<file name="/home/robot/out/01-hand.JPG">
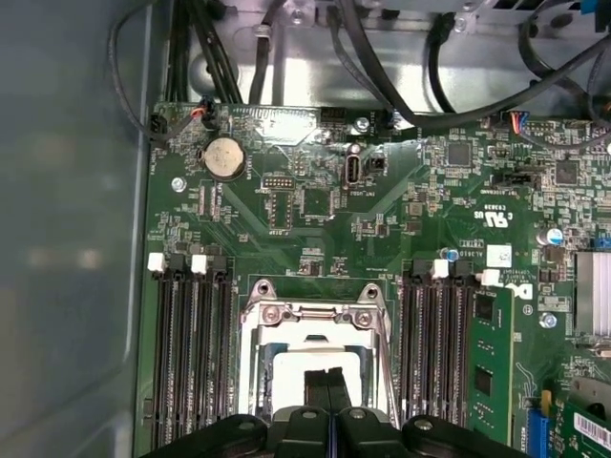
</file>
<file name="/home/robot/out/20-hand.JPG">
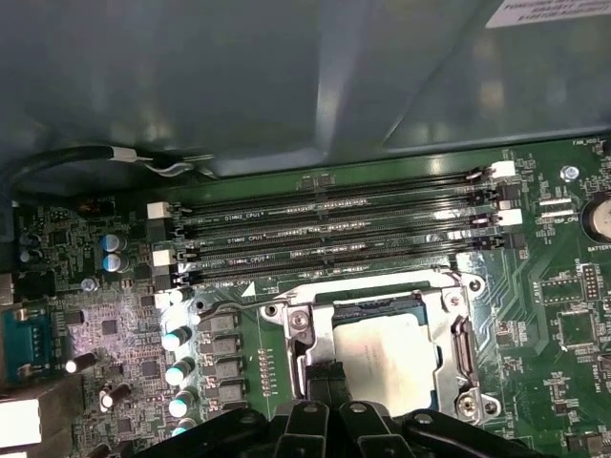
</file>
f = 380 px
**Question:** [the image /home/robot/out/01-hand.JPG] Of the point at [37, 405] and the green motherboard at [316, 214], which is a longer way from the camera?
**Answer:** the green motherboard at [316, 214]

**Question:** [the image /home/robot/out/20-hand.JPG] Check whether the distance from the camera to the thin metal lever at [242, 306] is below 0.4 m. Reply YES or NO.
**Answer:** YES

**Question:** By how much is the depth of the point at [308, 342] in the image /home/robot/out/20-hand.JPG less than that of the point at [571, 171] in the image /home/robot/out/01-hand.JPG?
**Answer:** 0.030 m

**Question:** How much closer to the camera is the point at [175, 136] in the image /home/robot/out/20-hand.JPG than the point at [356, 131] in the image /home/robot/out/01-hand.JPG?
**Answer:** 0.073 m

